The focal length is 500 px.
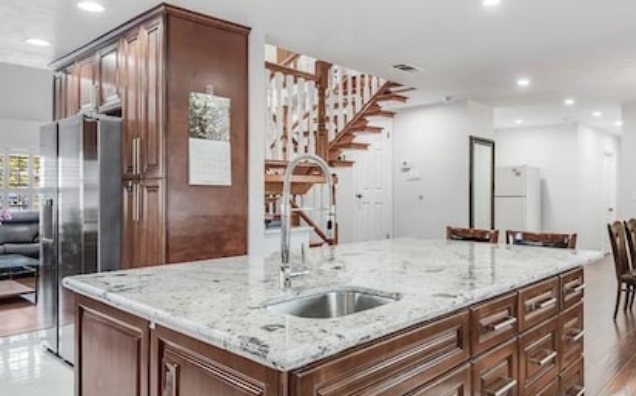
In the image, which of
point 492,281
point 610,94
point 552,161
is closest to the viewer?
point 492,281

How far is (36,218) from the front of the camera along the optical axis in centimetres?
834

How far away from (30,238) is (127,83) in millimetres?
5237

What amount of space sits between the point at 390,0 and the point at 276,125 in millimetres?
2121

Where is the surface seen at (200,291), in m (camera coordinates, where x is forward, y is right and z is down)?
(1.69, -0.39, 0.32)

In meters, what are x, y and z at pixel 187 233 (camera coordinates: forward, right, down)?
(3.74, -0.94, 0.27)

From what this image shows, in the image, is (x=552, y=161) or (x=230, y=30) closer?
(x=230, y=30)

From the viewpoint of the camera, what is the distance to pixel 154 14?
3.74 metres

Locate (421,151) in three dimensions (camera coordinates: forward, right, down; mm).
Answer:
(7316, 1514, -662)

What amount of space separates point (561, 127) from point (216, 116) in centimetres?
755

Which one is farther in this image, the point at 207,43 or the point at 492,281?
the point at 207,43

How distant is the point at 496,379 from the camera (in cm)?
174

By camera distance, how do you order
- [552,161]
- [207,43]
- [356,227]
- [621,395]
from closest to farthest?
1. [621,395]
2. [207,43]
3. [356,227]
4. [552,161]

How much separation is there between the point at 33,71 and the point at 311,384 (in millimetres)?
7277

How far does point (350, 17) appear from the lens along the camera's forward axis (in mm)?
3830

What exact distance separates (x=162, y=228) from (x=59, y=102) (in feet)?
8.60

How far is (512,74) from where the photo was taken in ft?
17.9

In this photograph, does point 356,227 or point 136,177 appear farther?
point 356,227

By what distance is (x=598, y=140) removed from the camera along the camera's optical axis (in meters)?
9.84

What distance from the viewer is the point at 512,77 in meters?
5.61

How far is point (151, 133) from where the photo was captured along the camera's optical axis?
376 centimetres

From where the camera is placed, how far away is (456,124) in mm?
6968

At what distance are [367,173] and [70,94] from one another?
13.6ft
